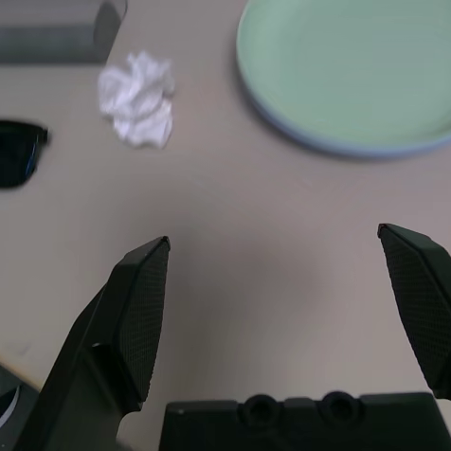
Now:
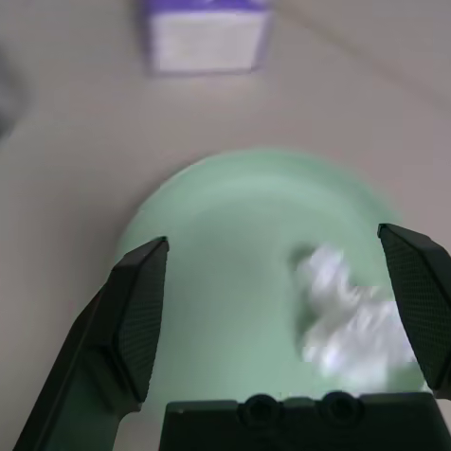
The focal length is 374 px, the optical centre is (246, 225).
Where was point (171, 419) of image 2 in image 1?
on the gripper
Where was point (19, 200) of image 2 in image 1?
[175, 57]
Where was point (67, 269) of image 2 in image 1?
[223, 89]
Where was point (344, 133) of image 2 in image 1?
out of view
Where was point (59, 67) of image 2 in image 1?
out of view
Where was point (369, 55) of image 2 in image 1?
out of view
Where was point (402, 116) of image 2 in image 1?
out of view
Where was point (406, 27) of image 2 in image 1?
out of view
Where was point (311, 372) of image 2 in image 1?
[430, 107]
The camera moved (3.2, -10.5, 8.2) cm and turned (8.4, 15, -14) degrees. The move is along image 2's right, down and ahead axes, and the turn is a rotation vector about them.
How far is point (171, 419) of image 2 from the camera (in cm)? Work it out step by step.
Match in image 1: it moves with the camera, so can't triangulate
Depth: about 6.1 cm
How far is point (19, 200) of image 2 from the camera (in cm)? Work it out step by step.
Match in image 1: (175, 57)
Lens distortion: small
Without the rotation = (175, 57) rotated by (-8.4, -15, 14) degrees = (113, 86)
Shift in y = 86 - 200 = -114 px
Pixels from centre = 86 - 225 = -139 px
Depth = (focal length * move down - pixels from centre * move ahead) / shift = (374 * (-10.5) - (-139) * 8.2) / (-114) = (-3927 - (-1139.8)) / (-114) = -2787.2 / (-114) = 24.4 cm
